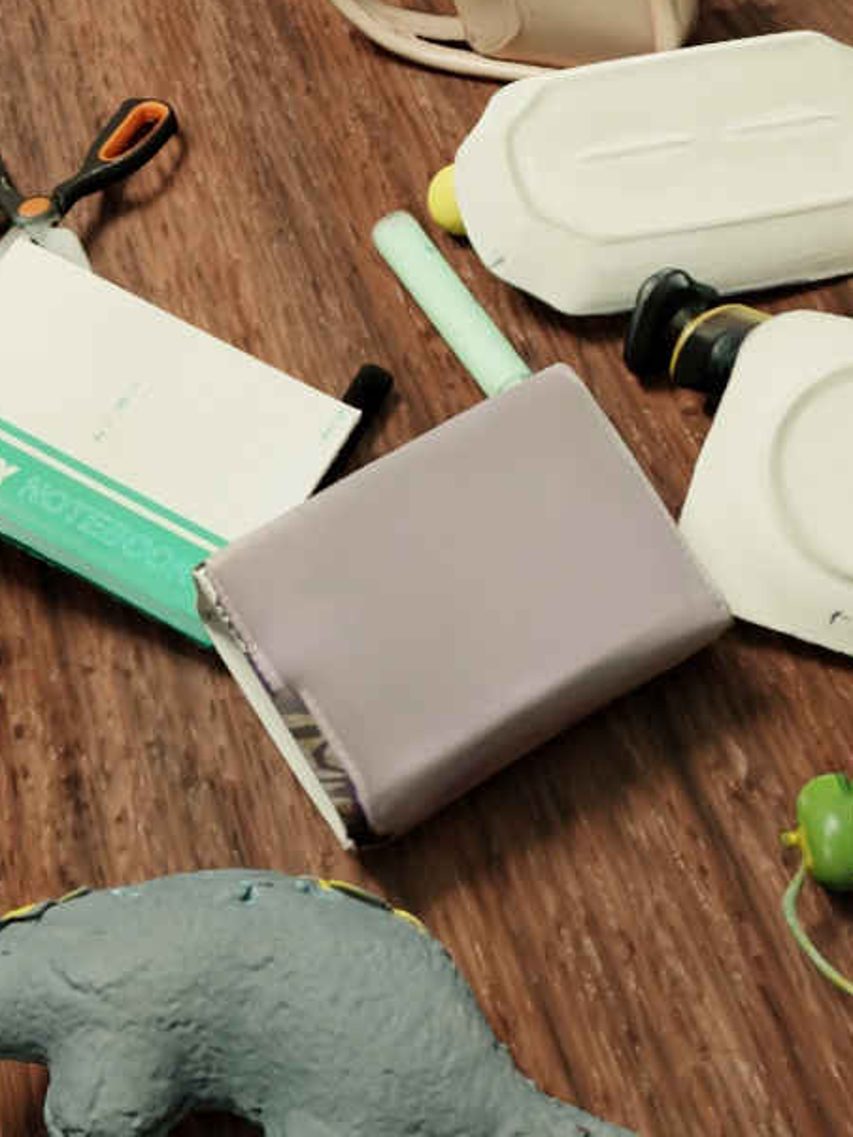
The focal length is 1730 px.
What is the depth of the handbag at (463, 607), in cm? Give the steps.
Edges: (264, 727), (651, 484)
True span ≈ 20.4 cm
Span in pixels = sqrt((651 - 264)^2 + (727 - 484)^2) = 457 px
Depth = focal length * true span / span in pixels = 1730 * 20.4 / 457 = 77.2 cm
